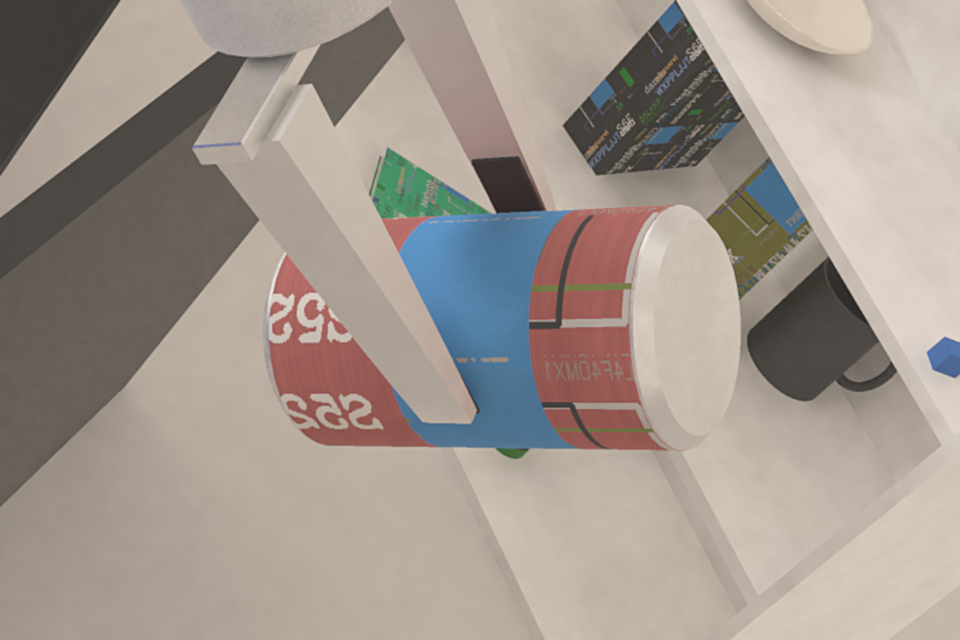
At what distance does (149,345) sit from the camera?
5.926 ft

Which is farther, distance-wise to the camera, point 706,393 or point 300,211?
point 706,393

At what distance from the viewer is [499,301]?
0.575 metres

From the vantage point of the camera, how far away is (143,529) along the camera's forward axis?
1836 mm

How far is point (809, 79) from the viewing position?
6.373 ft

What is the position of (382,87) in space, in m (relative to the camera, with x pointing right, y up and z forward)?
(-0.109, 0.261, 2.436)

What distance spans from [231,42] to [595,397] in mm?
134

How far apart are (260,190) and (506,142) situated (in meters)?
0.108

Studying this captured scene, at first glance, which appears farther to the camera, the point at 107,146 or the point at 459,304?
the point at 107,146

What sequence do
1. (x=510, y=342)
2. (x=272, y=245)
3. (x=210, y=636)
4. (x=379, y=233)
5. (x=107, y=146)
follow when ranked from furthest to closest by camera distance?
(x=272, y=245) → (x=210, y=636) → (x=107, y=146) → (x=510, y=342) → (x=379, y=233)

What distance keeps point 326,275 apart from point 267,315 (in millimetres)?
75

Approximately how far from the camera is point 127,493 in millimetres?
1851

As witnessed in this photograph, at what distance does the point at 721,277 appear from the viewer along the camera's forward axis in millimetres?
596

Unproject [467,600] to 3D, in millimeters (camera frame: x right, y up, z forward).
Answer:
(-12, -261, 2016)

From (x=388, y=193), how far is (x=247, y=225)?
1.879 feet

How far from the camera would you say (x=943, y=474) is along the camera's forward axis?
1.725 m

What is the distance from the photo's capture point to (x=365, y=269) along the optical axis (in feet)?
1.749
